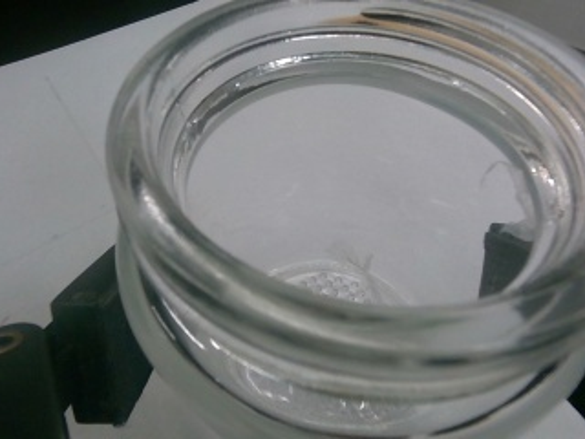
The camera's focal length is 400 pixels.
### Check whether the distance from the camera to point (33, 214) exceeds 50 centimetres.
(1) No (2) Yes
1

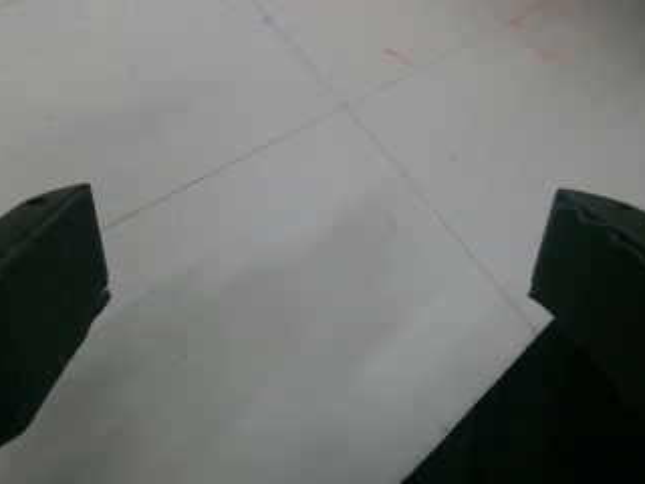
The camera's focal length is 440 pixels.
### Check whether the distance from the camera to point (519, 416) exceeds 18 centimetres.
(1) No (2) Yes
1

